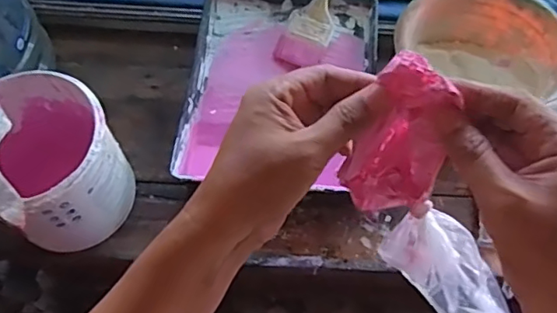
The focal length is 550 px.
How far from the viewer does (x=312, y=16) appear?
34.77 inches

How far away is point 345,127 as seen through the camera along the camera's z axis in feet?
1.057

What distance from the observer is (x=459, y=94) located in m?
0.316

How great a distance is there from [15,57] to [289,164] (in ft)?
1.996

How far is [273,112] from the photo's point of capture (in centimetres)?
33.0

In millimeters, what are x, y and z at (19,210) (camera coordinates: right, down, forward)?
(-286, 59, 615)

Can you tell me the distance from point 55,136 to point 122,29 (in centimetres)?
25.7

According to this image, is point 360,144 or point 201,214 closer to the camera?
point 201,214

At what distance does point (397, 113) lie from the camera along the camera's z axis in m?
0.339

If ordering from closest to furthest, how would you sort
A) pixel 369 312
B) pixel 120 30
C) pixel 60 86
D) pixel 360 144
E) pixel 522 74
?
pixel 360 144
pixel 60 86
pixel 522 74
pixel 120 30
pixel 369 312

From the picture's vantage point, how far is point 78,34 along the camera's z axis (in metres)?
0.926

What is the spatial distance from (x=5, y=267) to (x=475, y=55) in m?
1.339

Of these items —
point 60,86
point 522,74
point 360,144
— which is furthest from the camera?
point 522,74

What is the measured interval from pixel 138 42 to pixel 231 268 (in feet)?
2.259

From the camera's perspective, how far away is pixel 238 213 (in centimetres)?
31.6

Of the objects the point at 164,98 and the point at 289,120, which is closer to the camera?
the point at 289,120

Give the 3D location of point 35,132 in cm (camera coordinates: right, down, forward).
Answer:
(-33.9, -3.4, 77.3)

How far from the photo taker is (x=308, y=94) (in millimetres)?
341

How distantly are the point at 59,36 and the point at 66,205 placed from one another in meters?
0.370

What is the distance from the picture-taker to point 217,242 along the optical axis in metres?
0.321

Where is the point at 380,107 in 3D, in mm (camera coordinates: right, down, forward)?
(61, -29, 332)

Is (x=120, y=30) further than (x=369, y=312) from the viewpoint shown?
No

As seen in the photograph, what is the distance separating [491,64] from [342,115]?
634 millimetres
